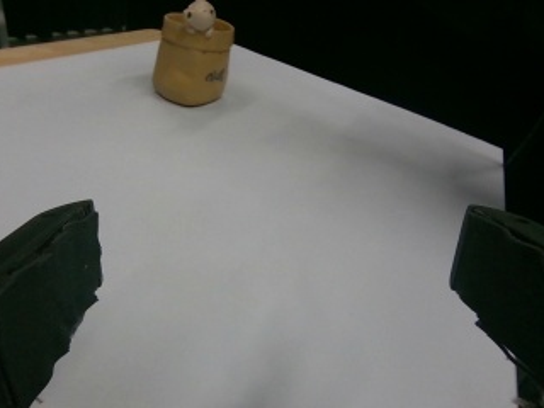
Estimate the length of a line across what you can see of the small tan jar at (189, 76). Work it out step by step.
Real size ≈ 7.2 cm
Opposite edges: (184, 105), (198, 33)
Size in the image = sqrt((198 - 184)^2 + (105 - 33)^2) = 73 px
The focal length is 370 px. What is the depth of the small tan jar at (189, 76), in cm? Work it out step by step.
Distance = focal length * real size / size in the image = 370 * 7.2 / 73 = 36.5 cm
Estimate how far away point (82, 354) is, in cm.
16.8
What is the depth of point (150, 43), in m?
0.54
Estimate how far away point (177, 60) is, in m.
0.37
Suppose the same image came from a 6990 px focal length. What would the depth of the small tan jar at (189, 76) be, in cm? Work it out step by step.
Distance = focal length * real size / size in the image = 6990 * 7.2 / 73 = 689.4 cm
